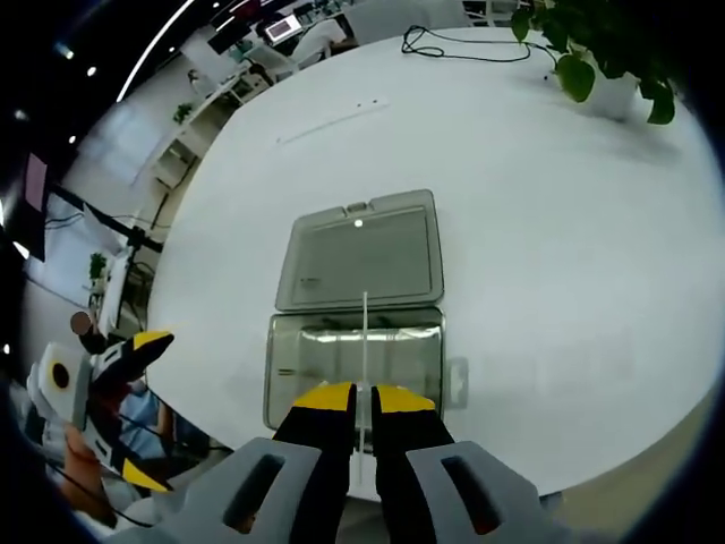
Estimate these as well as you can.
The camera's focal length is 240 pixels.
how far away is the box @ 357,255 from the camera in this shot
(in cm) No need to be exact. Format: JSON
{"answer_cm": 23}
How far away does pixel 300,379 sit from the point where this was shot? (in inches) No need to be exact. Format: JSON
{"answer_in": 9}
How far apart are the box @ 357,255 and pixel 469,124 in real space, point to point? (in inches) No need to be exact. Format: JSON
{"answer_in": 10}
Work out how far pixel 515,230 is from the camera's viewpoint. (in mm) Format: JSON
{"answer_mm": 200}
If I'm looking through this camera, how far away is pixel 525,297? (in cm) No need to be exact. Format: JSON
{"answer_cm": 18}
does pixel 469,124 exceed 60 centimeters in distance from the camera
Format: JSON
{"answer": false}
